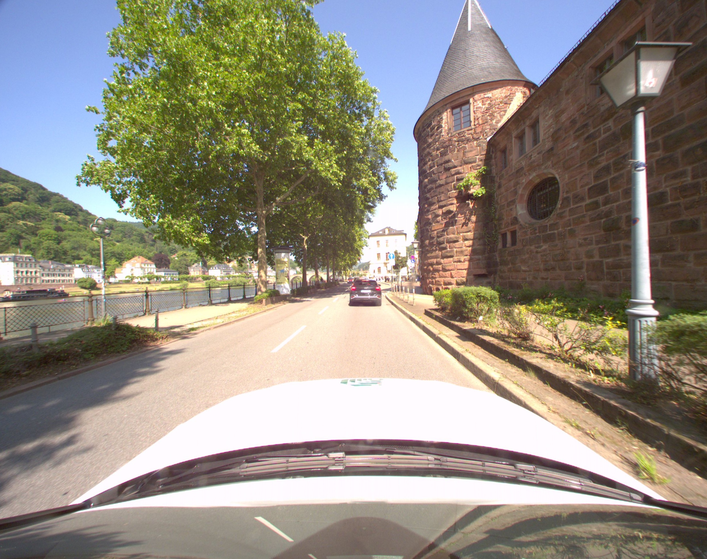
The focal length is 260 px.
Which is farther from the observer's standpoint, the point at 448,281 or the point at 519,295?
the point at 448,281

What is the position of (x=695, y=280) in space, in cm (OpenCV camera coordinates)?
(786, 6, 617)

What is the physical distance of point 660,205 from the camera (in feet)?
22.5

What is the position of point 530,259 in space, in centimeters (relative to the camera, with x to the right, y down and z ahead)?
(786, -85, 1210)

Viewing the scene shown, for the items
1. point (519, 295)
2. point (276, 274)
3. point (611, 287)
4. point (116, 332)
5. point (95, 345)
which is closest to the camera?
point (95, 345)

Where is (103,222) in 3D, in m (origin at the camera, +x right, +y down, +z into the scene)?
(-9.51, -2.05, 9.87)

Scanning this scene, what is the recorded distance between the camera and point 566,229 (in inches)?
390

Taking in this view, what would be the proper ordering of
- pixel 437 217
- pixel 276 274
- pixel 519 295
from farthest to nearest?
pixel 276 274 > pixel 437 217 > pixel 519 295

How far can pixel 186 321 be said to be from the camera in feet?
35.1

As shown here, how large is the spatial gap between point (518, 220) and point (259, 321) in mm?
12763

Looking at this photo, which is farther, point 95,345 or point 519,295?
point 519,295

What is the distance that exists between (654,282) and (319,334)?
9.03m

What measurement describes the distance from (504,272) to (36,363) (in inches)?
661

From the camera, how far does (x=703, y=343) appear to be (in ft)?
6.12

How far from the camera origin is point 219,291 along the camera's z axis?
61.1ft

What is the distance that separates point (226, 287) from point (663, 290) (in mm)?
21568

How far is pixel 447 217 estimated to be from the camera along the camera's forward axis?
16.0 m

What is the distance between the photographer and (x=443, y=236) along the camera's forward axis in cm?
1627

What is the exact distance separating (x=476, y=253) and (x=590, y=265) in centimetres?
634

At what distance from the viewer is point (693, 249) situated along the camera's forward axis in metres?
6.19

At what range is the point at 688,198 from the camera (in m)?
6.23

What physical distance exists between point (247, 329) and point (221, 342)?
1.94m
